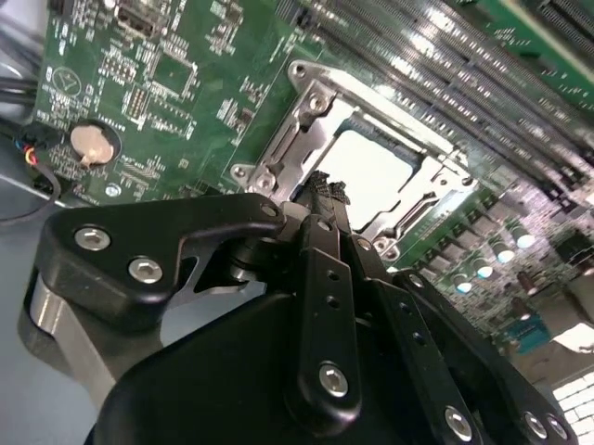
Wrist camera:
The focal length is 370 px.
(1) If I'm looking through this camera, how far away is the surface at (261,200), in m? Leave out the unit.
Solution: 0.113
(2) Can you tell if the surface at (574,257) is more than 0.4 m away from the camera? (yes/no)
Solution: no
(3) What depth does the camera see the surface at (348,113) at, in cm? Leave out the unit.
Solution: 15.3
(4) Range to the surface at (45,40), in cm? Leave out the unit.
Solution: 15.1
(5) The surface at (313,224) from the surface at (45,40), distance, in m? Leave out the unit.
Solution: 0.137
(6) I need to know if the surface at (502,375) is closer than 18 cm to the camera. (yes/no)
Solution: yes
